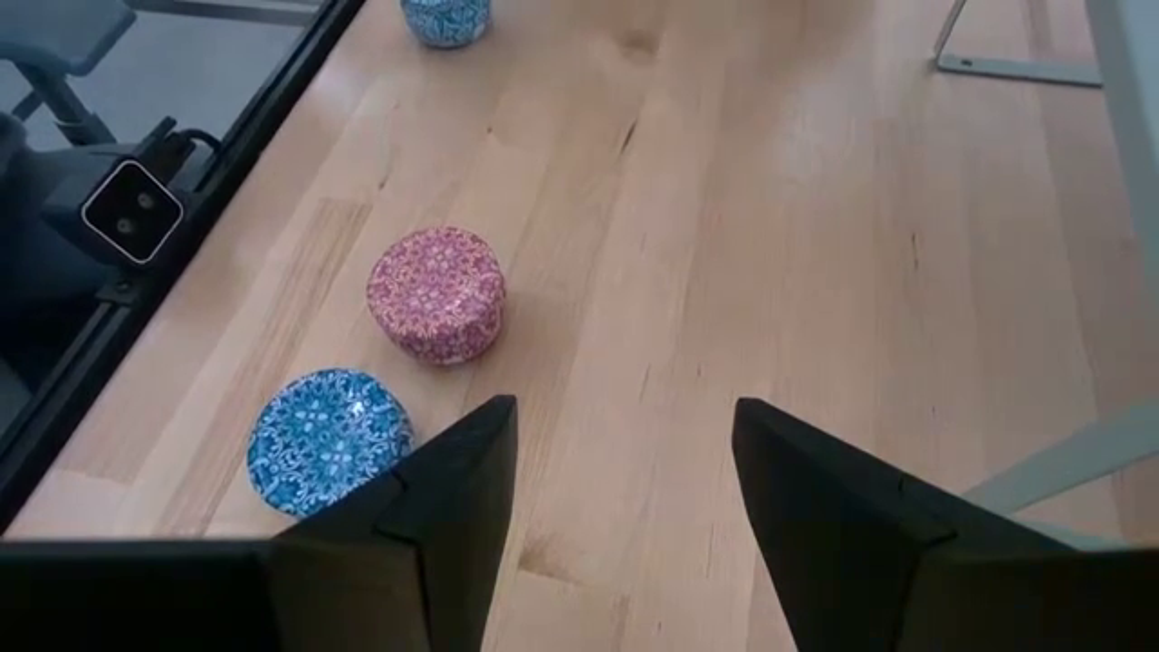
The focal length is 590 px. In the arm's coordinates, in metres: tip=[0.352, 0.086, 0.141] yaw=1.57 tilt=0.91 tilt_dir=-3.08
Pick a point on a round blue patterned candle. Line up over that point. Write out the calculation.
Round blue patterned candle: pixel (332, 435)
Spot straight below the gripper: (632, 560)
Gap right in the image ≈ -0.118 m
Gap up in the image ≈ 0.043 m
Image right, in the arm's axes = (cos(yaw), sin(yaw)) = (cos(1.57), sin(1.57)) = (0.001, 1.000)
Image up, in the arm's axes = (-sin(yaw), cos(yaw)) = (-1.000, 0.001)
Move = gap right × image right + gap up × image up = -0.118 × (0.001, 1.000) + 0.043 × (-1.000, 0.001) = (-0.043, -0.118) m
New position = tip + move = (0.352, 0.086) + (-0.043, -0.118) = (0.309, -0.032) m
Distance to move = √((-0.043)² + (-0.118)²) = 0.126 m
Lined up before moving (within 0.02 m)? 0.126 ≥ 0.02, so no
